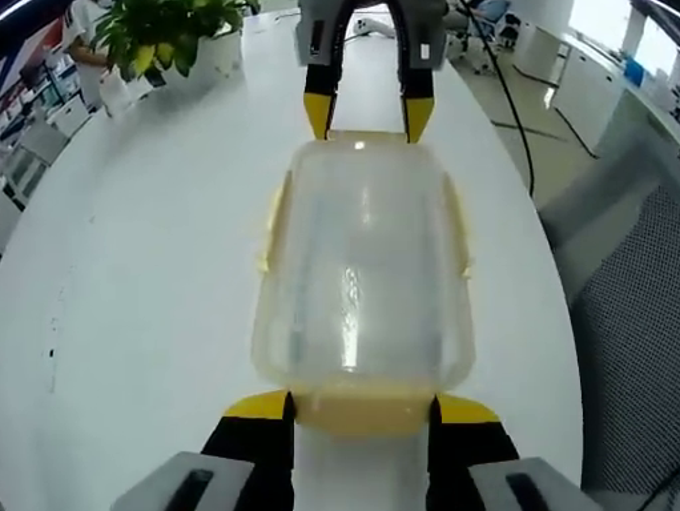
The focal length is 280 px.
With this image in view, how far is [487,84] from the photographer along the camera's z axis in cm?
215.0

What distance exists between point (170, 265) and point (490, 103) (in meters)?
2.592

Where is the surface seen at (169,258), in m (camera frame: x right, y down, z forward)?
(-0.180, 0.002, 0.258)

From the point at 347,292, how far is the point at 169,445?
202 millimetres

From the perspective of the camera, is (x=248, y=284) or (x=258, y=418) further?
(x=248, y=284)

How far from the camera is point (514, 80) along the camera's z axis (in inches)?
90.24

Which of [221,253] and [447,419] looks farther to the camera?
[221,253]

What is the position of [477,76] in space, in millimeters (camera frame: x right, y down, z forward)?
(1374, -1888, 2242)

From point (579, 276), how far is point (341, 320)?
0.261 metres

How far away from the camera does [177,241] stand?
0.883 feet

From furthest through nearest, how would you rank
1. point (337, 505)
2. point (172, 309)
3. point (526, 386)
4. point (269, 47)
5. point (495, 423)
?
point (269, 47), point (172, 309), point (526, 386), point (337, 505), point (495, 423)

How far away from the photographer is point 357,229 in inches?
8.00

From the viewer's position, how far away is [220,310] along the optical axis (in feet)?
0.738

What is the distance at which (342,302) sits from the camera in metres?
0.180

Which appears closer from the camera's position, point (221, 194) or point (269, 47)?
point (221, 194)

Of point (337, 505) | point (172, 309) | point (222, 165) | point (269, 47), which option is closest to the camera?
point (337, 505)

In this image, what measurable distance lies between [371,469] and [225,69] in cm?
67.4

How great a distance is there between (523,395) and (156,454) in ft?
1.020

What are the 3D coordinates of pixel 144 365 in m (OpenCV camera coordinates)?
(-0.184, 0.098, 0.200)

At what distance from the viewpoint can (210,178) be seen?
316mm

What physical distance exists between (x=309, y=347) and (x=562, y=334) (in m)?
0.218

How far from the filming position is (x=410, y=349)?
0.162 m

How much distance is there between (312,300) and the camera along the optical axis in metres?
0.183
